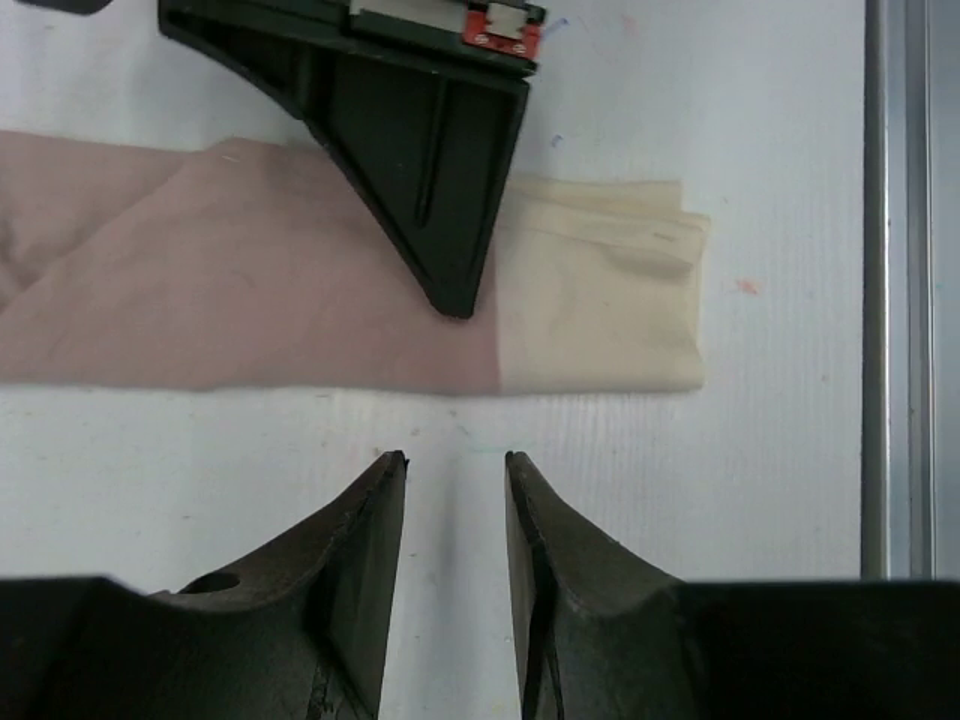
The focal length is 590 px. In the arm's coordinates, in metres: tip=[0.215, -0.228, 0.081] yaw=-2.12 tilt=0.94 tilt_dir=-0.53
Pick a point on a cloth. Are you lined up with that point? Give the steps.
Cloth: at (231, 263)
Spot straight below the gripper: (467, 449)
Offset right in the picture ≈ -0.091 m
Offset up in the picture ≈ 0.070 m
Picture right, in the arm's axes = (cos(yaw), sin(yaw)) = (cos(-2.12), sin(-2.12)) = (-0.522, -0.853)
Picture up, in the arm's axes = (-sin(yaw), cos(yaw)) = (0.853, -0.522)
Move = offset right · picture right + offset up · picture up = -0.091 · (-0.522, -0.853) + 0.070 · (0.853, -0.522) = (0.107, 0.041) m
Target = tip + move = (0.215, -0.228) + (0.107, 0.041) = (0.322, -0.187) m
Distance to move = √(0.107² + 0.041²) = 0.115 m
Lined up (within 0.02 m)? 0.115 ≥ 0.02, so no
